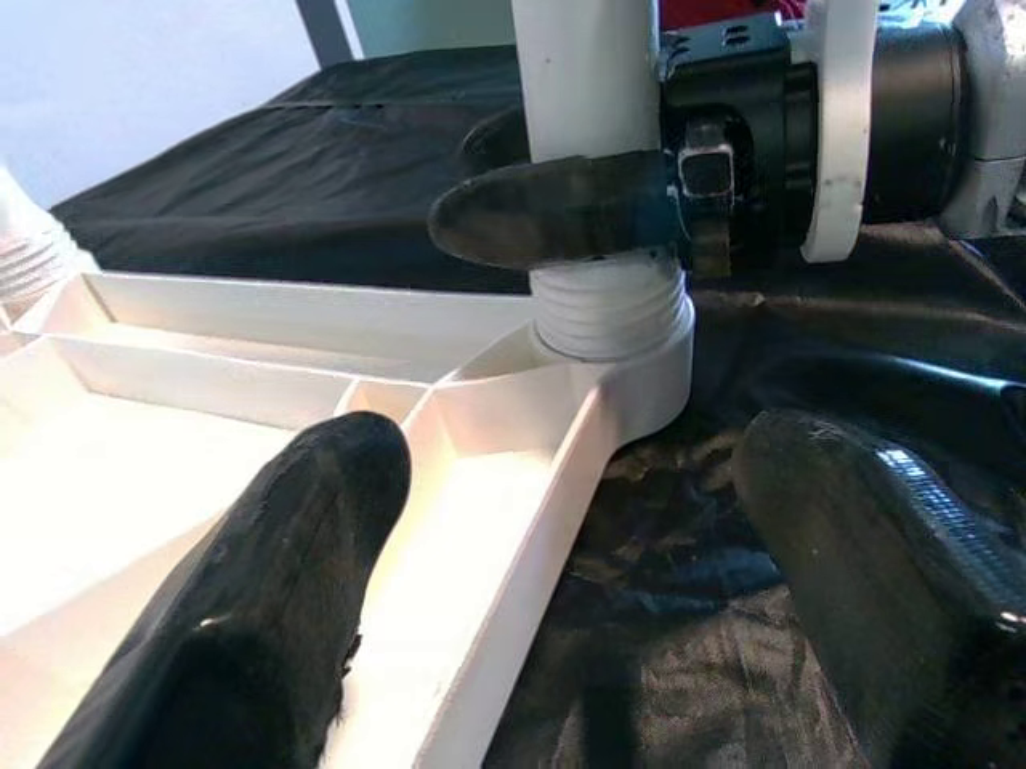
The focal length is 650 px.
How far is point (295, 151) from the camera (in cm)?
57.8
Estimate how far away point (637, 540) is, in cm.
18.5
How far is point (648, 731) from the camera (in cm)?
14.5
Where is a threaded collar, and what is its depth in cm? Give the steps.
Pixel: (609, 313)
Opposite edges: (532, 323), (689, 295)
Size in the image = sqrt((689 - 532)^2 + (323 - 295)^2) = 159 px
Real size: about 4.9 cm
Depth = focal length * real size / size in the image = 650 * 4.9 / 159 = 20.0 cm
